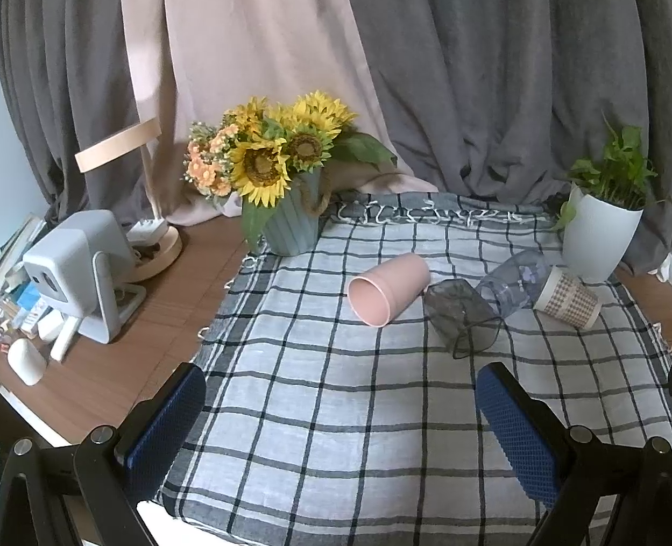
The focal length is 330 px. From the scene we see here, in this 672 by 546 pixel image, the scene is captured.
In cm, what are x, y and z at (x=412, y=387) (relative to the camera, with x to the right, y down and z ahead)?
(8.8, 13.2, 35.9)

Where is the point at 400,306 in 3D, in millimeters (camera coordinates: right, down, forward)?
(82, 44, 419)

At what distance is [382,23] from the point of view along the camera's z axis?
0.447 m

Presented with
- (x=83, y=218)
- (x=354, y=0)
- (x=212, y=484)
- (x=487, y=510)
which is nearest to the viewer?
(x=487, y=510)

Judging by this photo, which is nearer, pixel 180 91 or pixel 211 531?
pixel 211 531

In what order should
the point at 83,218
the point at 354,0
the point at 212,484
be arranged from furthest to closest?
1. the point at 354,0
2. the point at 83,218
3. the point at 212,484

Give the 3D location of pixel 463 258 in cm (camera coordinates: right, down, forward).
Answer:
(21.8, -2.5, 53.8)

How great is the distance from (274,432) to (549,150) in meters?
0.642

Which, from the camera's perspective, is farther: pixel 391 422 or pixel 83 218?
pixel 83 218

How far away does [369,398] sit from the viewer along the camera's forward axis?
1.162 ft

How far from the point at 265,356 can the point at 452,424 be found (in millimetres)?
245

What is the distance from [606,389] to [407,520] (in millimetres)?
295

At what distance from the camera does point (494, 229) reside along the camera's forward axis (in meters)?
0.599

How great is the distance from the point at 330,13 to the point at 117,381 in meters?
0.704

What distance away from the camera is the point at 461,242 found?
0.573m

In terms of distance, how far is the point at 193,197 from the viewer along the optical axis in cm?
77.2

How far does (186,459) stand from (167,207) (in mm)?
636

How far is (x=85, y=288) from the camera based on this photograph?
39.3cm

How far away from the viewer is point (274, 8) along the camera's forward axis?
1.447 feet

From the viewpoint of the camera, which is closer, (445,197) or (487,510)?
(487,510)

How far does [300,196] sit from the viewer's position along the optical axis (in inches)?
20.12

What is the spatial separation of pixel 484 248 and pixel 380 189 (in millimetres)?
250

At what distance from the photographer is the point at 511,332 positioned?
1.316ft
